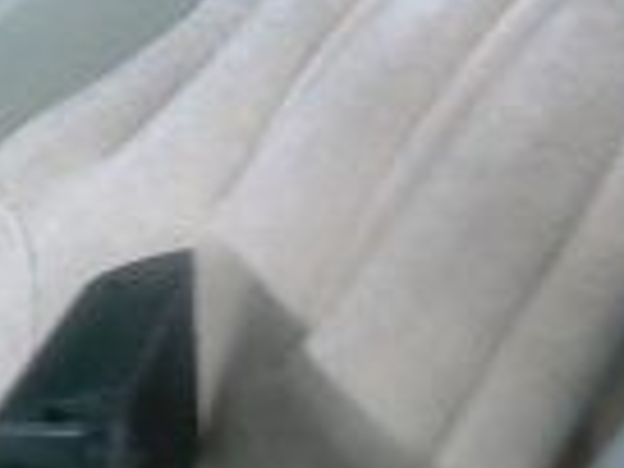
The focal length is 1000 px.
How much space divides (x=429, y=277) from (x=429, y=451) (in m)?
0.02

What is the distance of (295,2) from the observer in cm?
13.6

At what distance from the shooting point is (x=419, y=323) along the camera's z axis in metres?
0.10

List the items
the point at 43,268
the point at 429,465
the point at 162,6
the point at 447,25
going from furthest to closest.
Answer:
the point at 162,6 → the point at 43,268 → the point at 447,25 → the point at 429,465

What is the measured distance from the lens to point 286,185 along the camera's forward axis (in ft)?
0.38

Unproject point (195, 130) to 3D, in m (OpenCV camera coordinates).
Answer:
(-0.015, -0.014, 0.135)

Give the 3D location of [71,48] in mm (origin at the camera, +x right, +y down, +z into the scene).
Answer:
(-49, -38, 208)

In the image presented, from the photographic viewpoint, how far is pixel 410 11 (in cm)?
11.9

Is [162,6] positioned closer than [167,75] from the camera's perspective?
No

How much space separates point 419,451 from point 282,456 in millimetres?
15

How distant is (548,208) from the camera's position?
10.0 centimetres

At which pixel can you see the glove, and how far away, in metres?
(378, 172), 0.112 metres

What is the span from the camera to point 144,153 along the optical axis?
140 millimetres

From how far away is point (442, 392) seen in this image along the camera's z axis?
97 millimetres

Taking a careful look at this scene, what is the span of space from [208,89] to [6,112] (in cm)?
8.7

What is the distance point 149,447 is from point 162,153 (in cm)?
6.3

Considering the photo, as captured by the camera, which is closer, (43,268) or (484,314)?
(484,314)

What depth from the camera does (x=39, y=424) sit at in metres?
0.07
